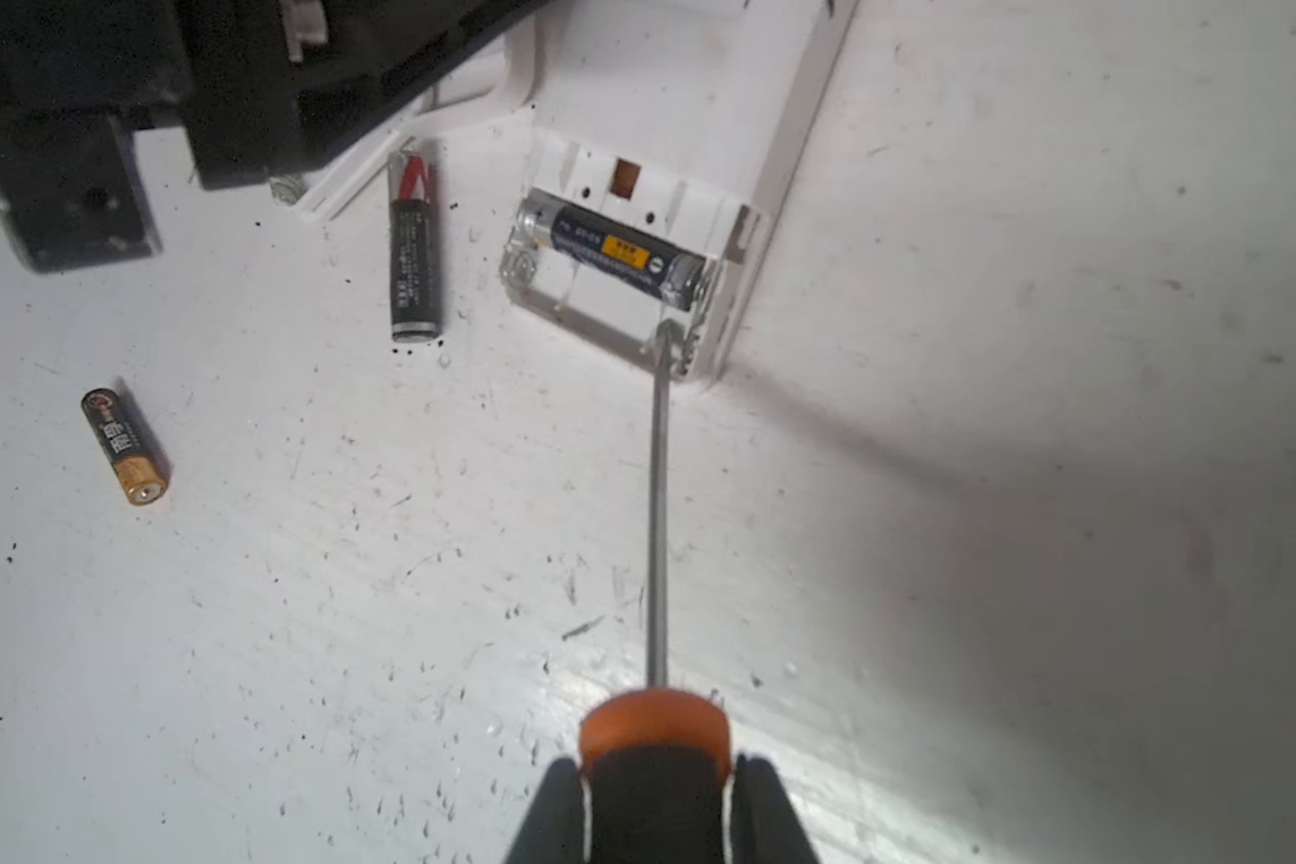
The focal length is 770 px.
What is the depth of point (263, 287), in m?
0.218
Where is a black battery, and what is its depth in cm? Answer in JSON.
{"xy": [414, 250], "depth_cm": 17.9}
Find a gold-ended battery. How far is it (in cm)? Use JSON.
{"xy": [127, 446], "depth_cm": 23.5}
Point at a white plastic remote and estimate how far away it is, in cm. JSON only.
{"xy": [708, 79], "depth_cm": 13.1}
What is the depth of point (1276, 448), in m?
0.104
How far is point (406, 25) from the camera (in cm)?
11.5
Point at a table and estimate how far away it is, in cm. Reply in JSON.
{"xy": [1227, 279], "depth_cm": 10.8}
